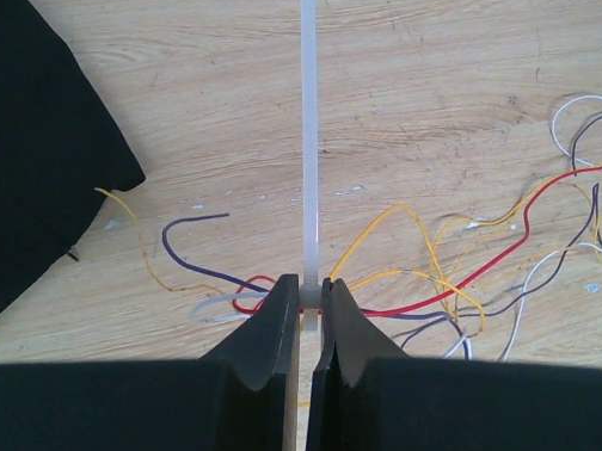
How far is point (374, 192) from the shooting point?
395 mm

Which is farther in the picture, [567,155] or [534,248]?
[567,155]

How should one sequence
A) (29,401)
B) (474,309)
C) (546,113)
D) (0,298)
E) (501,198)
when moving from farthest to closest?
(546,113) > (501,198) > (474,309) > (0,298) > (29,401)

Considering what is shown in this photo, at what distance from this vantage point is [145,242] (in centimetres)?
36.4

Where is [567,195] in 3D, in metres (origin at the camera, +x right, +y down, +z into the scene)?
(0.240, -0.027, 0.414)

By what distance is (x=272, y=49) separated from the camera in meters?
0.421

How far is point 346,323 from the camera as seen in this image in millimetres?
99

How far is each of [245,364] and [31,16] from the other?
39.2 cm

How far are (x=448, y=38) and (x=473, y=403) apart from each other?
472 millimetres

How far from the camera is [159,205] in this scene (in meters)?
0.373

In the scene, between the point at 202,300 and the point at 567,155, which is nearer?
the point at 202,300

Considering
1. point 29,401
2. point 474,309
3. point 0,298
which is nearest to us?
point 29,401

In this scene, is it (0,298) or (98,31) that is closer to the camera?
(0,298)

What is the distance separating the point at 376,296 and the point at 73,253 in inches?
9.30

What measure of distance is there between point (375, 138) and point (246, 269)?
0.522ft

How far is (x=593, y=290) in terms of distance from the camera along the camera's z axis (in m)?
0.392

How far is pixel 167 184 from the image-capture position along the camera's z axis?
1.241ft

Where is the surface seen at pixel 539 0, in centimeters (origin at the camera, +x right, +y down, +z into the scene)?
(24.0, -22.7, 46.7)

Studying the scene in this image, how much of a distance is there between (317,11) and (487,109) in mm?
182

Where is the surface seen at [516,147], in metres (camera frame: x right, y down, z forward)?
(0.196, -0.071, 0.421)

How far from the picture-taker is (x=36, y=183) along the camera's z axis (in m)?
0.340

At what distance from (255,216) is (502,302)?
216 mm

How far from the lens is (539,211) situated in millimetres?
407
